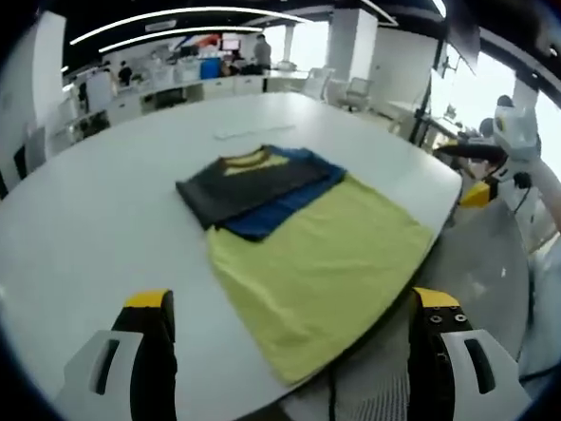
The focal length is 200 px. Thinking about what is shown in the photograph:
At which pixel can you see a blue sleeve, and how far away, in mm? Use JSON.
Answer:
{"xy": [282, 203], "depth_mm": 352}

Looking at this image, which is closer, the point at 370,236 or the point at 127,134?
the point at 370,236

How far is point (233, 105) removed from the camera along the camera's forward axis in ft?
2.877

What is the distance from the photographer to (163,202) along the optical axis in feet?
1.101

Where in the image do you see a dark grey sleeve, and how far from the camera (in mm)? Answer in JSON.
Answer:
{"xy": [245, 185], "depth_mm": 382}

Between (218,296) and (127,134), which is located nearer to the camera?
(218,296)

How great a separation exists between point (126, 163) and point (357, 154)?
0.671 meters

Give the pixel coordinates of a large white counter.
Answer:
(82, 221)

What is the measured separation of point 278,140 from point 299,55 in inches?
265.09

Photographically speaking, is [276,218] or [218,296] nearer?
[218,296]

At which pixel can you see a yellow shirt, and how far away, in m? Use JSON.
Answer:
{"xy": [325, 269], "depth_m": 0.260}

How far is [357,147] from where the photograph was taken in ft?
1.913

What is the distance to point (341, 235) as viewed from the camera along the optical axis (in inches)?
12.09

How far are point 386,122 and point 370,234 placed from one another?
4806 millimetres

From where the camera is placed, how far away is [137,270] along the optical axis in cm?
22.8

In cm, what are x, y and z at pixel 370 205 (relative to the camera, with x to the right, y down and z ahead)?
(17.8, -0.9, 37.0)

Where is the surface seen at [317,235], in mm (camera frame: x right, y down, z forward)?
(57, 38, 304)

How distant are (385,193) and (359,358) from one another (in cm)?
34.7

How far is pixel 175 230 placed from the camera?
0.954 ft

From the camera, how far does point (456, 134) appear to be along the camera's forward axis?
0.578m

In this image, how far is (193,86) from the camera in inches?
84.27
